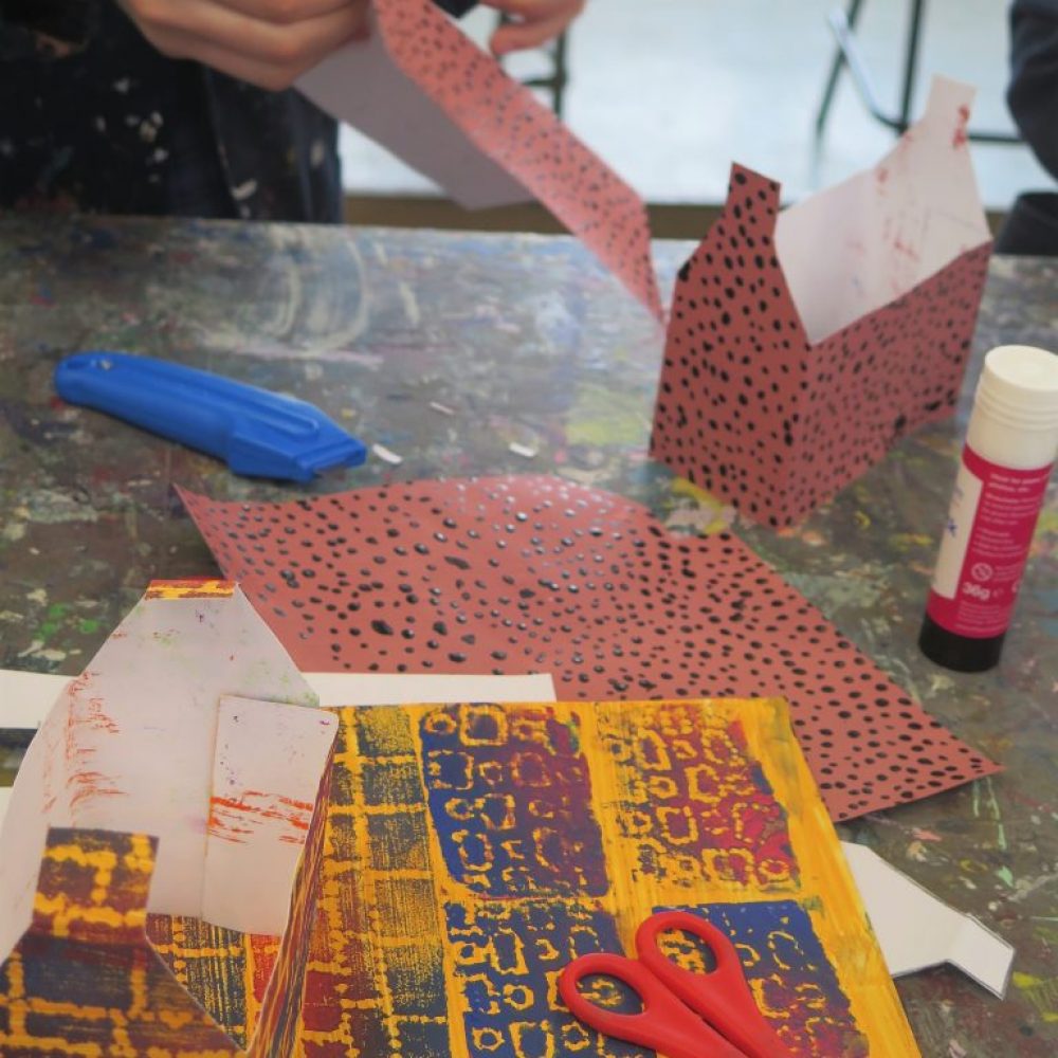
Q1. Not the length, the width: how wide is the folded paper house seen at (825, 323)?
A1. 108 mm.

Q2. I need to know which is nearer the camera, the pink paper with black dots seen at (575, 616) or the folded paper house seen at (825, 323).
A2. The pink paper with black dots.

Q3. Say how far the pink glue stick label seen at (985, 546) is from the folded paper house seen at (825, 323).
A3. 170 mm.

